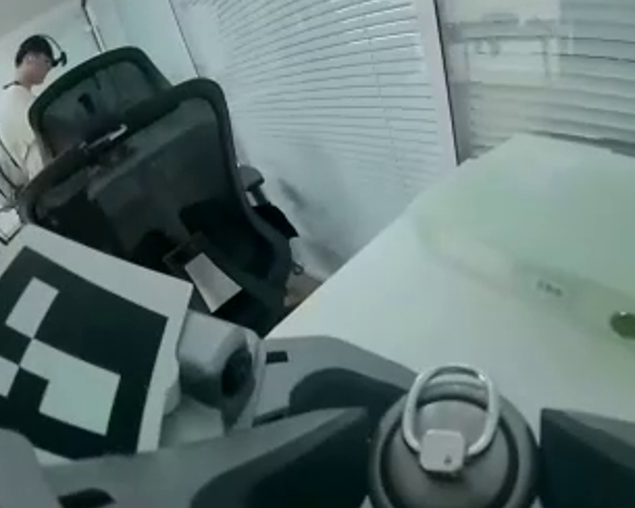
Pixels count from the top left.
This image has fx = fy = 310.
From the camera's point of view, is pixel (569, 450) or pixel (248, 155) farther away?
Pixel (248, 155).

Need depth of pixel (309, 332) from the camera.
32.5 cm.

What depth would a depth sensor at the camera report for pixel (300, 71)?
72.3 cm.

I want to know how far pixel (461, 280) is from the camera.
28.0 cm.

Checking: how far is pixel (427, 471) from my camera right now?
7.3 cm.

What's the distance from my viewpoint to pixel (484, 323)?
23.4 cm.

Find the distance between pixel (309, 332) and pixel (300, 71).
64.6 cm.

